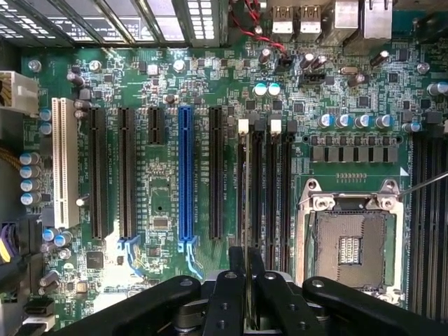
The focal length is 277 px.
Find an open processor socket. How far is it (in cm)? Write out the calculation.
Position in the image: (350, 245)
Endpoints: (296, 241), (402, 241)
Apparent size = 402 - 296 = 106 px
Actual size: about 7.7 cm
Depth = focal length * actual size / apparent size = 277 * 7.7 / 106 = 20.1 cm
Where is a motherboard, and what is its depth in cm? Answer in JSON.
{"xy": [167, 203], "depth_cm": 19.6}
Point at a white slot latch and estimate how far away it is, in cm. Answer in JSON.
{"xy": [242, 126], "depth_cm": 17.6}
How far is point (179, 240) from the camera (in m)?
0.188
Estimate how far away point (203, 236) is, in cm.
19.7
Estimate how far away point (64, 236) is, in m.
0.189
